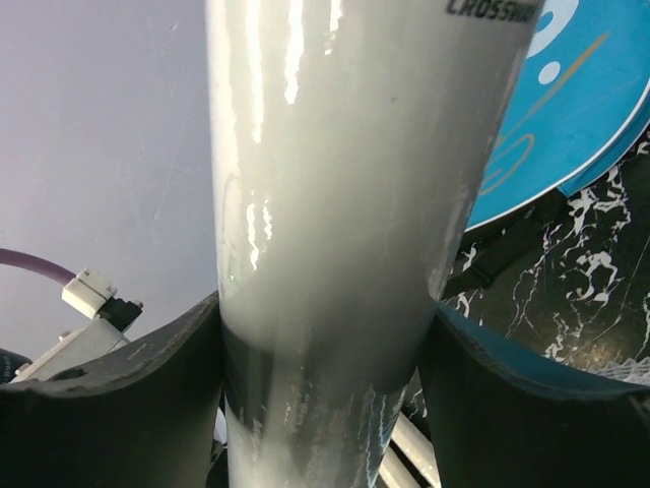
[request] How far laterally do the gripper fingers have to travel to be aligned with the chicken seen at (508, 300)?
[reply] I don't see the chicken anywhere in the frame.
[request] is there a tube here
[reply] Yes.
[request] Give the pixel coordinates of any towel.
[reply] I can't see the towel here.
